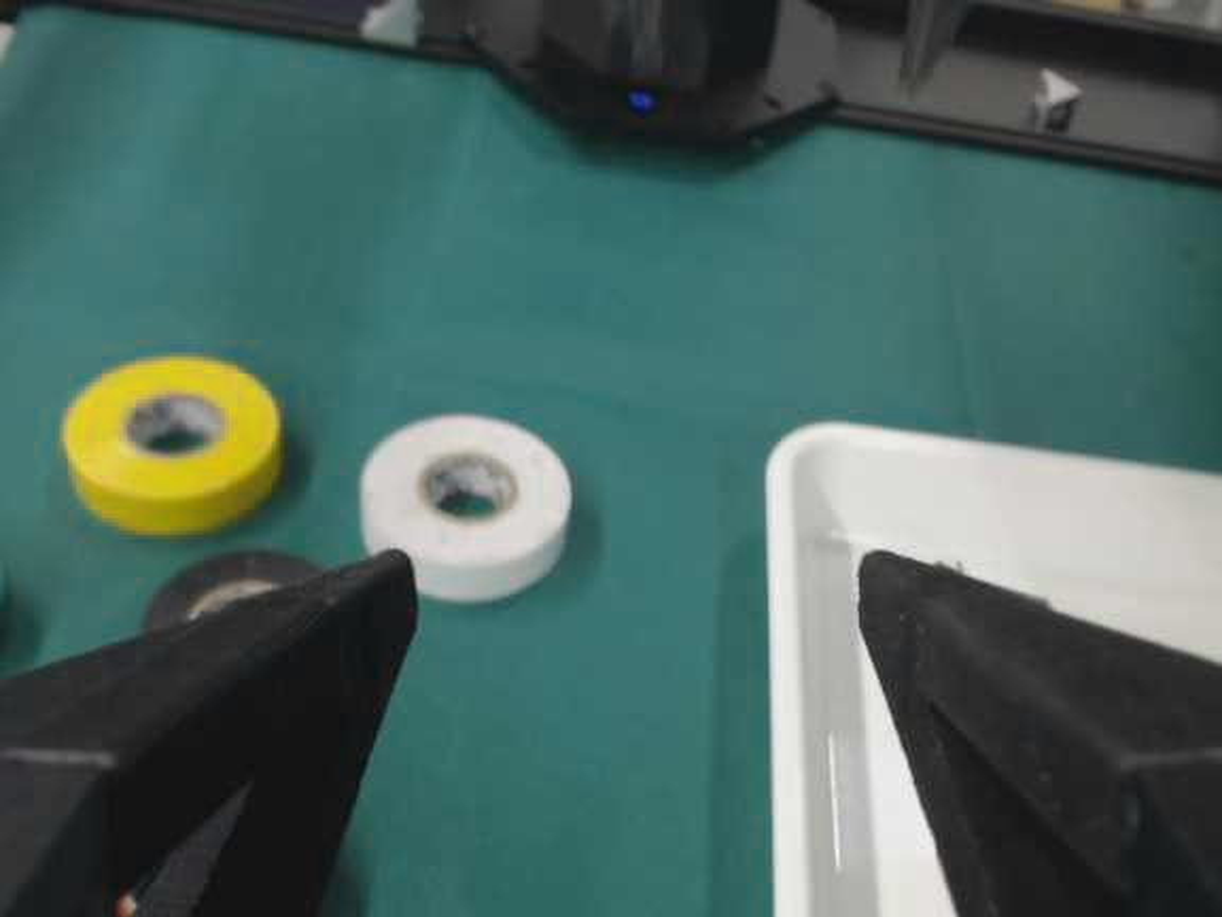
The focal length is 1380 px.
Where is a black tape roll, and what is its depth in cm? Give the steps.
Location: (228, 578)
Edge pixels: (148, 606), (295, 556)
Size in pixels = sqrt((295 - 148)**2 + (606 - 556)**2) = 155 px
Real size ~ 4.8 cm
Distance = focal length * real size / size in pixels = 1380 * 4.8 / 155 = 42.7 cm
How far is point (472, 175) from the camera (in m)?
0.654
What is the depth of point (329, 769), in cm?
13.1
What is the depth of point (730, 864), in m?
0.421
